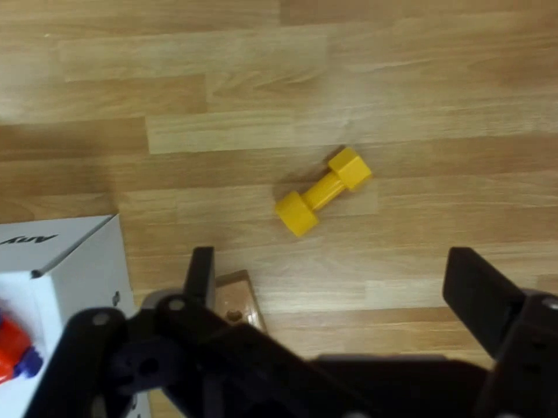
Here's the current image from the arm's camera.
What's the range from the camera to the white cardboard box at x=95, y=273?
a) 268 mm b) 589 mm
a
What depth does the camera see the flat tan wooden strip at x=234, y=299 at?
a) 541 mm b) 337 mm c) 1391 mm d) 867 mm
b
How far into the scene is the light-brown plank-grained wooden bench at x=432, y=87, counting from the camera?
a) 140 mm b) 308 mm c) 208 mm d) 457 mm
b
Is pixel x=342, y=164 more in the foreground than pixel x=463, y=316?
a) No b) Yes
a
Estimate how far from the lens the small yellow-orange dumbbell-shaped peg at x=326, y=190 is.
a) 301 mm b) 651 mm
a
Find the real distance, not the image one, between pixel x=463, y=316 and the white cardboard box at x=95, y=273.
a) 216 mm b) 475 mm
a
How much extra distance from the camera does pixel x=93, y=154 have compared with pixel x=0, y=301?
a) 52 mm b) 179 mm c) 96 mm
c
